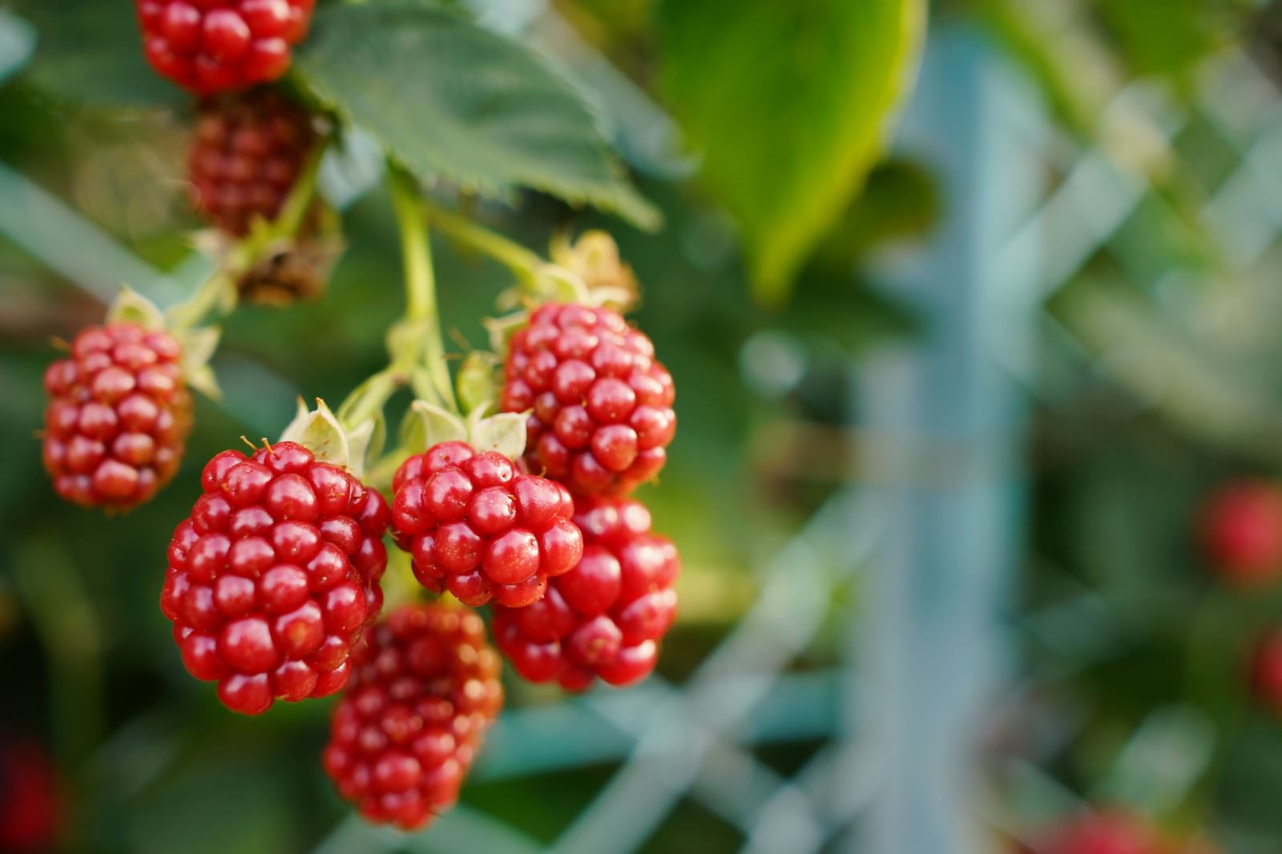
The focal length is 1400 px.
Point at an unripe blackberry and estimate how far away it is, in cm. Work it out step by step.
Position in the image: (276, 576)
Edge pixels: (243, 712), (304, 448)
Size in pixels = sqrt((304 - 243)^2 + (712 - 448)^2) = 271 px
Physical size: about 2.1 cm
Distance from the camera = focal length * physical size / size in pixels = 1400 * 2.1 / 271 = 10.8 cm
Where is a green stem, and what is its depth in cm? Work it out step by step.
Position in the image: (421, 282)
Edge pixels: (397, 167), (444, 405)
Size in pixels = sqrt((444 - 397)^2 + (405 - 167)^2) = 243 px
Physical size: about 2.3 cm
Distance from the camera = focal length * physical size / size in pixels = 1400 * 2.3 / 243 = 13.3 cm
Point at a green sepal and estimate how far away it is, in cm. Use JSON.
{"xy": [333, 437], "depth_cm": 11.6}
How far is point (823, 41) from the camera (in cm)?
17.2
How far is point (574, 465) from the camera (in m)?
0.120
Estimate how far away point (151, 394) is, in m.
0.128
